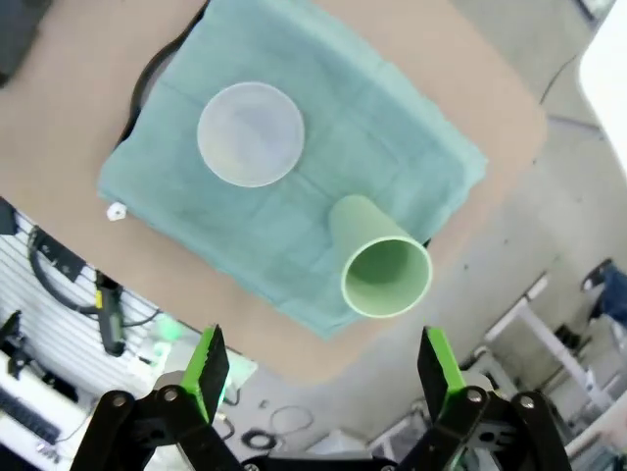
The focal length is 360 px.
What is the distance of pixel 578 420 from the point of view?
2490 mm

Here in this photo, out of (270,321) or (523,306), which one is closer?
(270,321)

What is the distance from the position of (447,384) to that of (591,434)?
5.354 ft

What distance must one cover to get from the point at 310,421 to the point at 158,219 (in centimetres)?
179.5

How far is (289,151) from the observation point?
376 millimetres

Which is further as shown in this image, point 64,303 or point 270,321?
point 64,303

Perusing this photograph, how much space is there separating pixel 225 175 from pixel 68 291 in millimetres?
538

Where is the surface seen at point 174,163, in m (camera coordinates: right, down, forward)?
(-0.177, -0.099, 0.408)

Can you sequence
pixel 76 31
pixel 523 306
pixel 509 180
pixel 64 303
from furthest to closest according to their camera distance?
pixel 523 306, pixel 64 303, pixel 509 180, pixel 76 31

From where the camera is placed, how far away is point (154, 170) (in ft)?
1.325

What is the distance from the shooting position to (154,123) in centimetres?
37.9

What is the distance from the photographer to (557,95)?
126.0 cm

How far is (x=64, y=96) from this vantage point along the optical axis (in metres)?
0.361

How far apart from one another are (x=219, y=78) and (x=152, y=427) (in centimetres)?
38.8

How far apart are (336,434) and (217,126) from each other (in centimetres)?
203.3

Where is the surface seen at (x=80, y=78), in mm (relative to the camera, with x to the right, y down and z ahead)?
(-310, -215, 356)

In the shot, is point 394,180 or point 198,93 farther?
point 394,180

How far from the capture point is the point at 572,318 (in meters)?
1.825

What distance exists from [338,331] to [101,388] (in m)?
0.677

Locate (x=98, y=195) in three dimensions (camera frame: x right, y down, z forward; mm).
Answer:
(-303, -66, 423)

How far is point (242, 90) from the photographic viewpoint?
0.344 m

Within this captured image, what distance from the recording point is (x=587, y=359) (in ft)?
7.336

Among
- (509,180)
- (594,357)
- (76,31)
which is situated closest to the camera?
(76,31)
